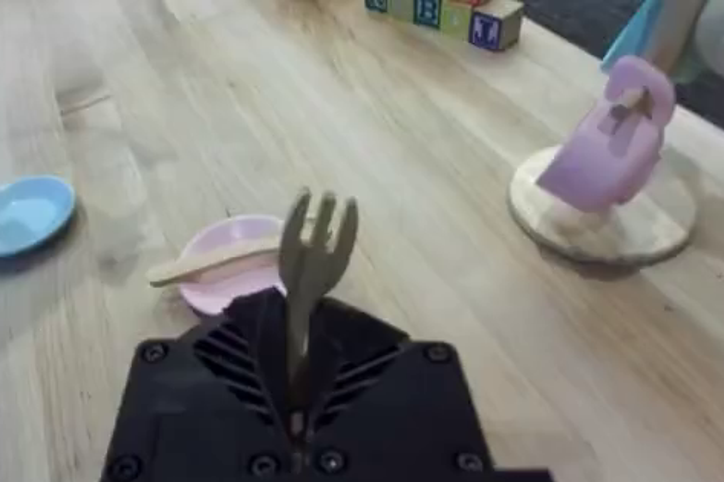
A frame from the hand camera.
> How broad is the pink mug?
1.5 inches.
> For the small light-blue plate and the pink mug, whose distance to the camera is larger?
The small light-blue plate.
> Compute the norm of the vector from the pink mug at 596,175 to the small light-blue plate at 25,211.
14.1 inches.
